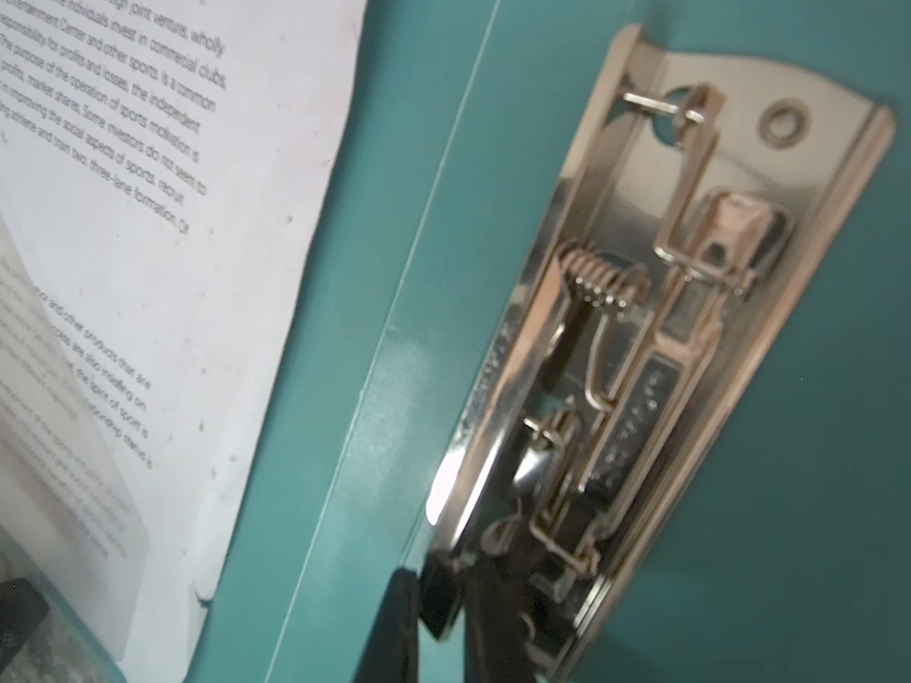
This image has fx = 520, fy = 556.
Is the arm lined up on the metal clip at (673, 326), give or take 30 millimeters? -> No
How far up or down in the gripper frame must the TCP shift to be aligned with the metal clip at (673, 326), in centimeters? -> The gripper should go 5.0 centimeters up.
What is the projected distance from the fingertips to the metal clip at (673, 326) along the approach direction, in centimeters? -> Roughly 0.5 centimeters ahead of the tips.
